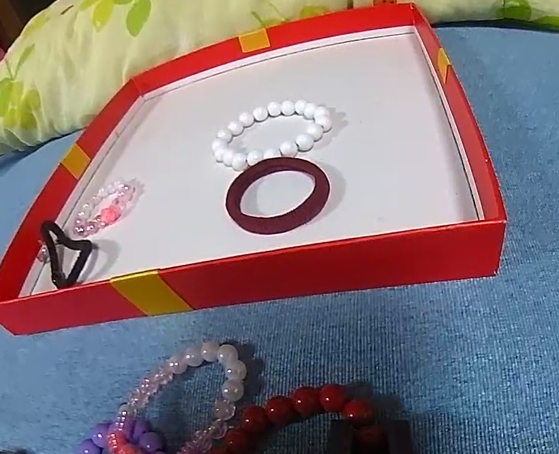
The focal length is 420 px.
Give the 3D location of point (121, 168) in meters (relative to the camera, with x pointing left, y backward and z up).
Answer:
(0.118, -0.294, 0.048)

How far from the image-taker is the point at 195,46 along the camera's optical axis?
35.9 cm

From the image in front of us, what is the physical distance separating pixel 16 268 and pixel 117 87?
0.711ft

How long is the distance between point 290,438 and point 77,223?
0.20 meters

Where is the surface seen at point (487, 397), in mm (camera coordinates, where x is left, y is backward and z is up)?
(-64, -110, -51)

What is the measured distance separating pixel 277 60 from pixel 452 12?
0.15 m

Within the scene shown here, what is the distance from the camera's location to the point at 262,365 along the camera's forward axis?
14.6cm

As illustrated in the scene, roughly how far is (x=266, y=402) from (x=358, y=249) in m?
0.06

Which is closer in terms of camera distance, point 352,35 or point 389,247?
point 389,247

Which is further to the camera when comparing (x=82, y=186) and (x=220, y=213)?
(x=82, y=186)

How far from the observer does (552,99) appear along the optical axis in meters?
0.22

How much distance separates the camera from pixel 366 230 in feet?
0.56

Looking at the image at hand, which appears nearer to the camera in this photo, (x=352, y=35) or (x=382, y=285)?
(x=382, y=285)

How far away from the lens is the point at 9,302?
0.609 feet

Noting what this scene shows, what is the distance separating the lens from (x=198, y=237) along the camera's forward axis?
0.666ft

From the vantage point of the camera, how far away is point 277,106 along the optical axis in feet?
0.84

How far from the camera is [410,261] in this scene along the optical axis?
0.14 meters
